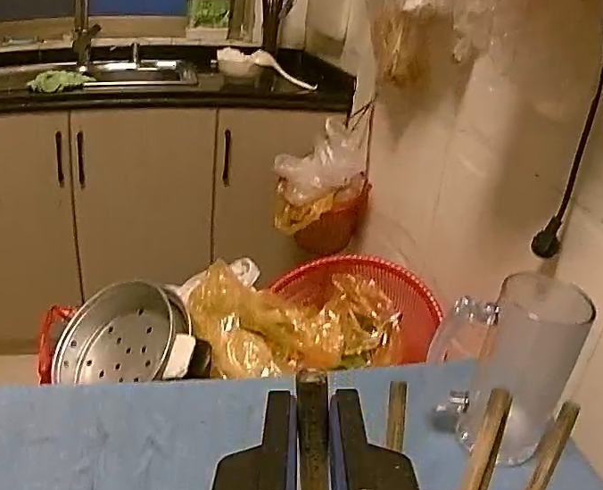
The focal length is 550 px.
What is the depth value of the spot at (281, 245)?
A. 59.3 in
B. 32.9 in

A

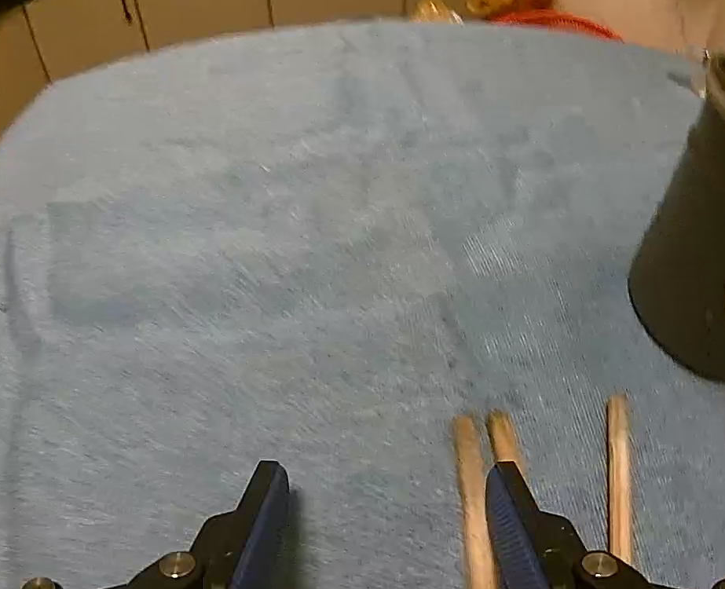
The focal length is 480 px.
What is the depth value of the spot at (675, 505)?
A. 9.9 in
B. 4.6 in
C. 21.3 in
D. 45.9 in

B

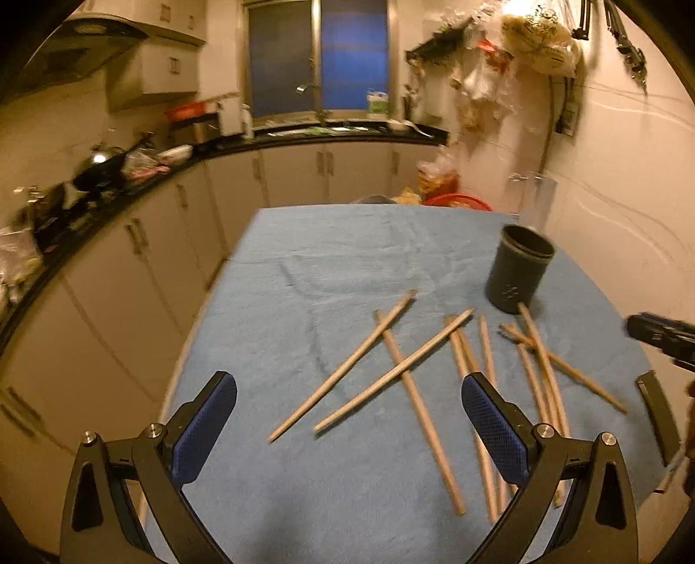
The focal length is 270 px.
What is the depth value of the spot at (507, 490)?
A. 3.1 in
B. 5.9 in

B

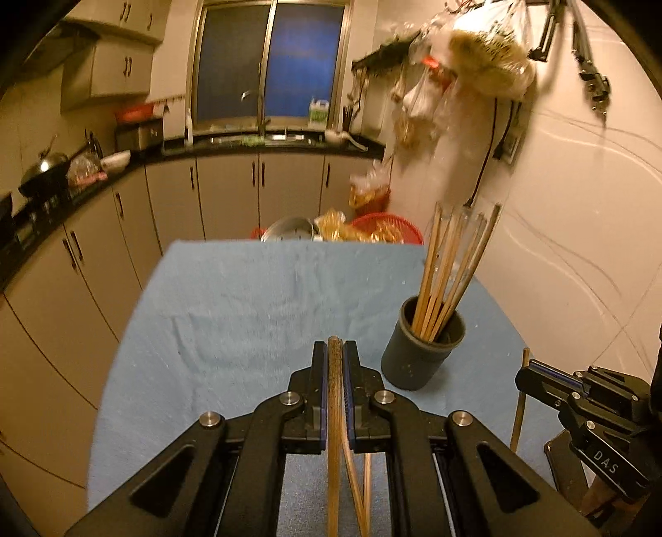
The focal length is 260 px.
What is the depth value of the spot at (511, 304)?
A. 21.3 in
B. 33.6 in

A

